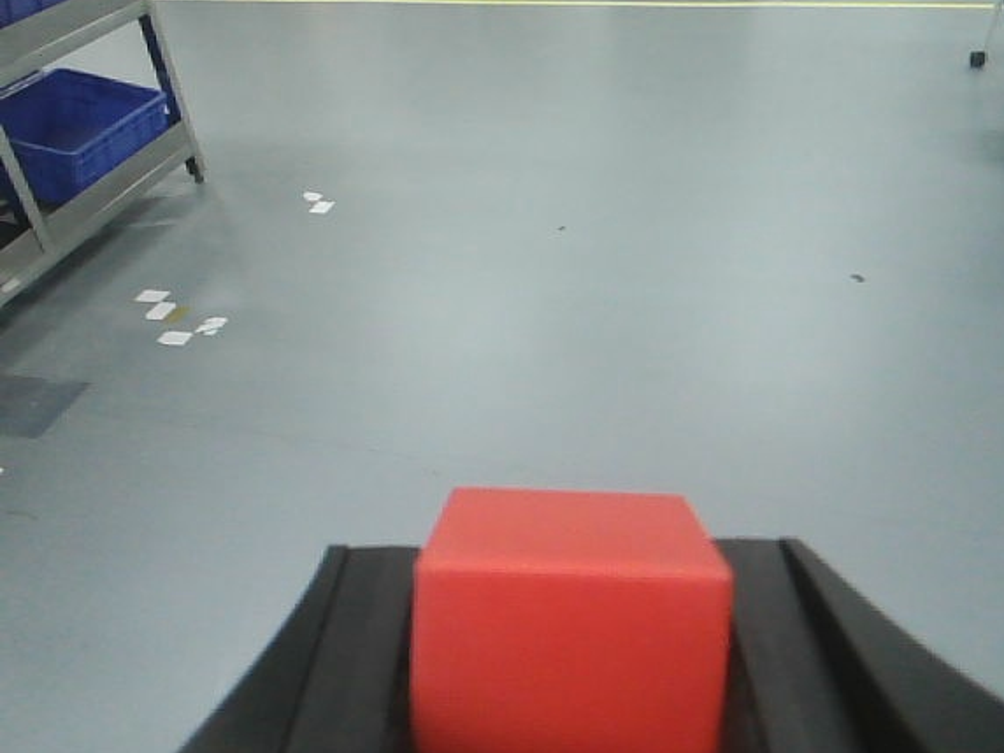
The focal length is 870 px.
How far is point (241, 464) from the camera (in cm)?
156.0
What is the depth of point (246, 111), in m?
3.022
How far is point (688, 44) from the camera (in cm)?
323.7
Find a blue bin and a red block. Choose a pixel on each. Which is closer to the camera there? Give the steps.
Blue bin: at (72, 123), depth ≈ 236.7 cm
Red block: at (567, 683), depth ≈ 9.0 cm
Comparison: 9.0 < 236.7
Answer: red block
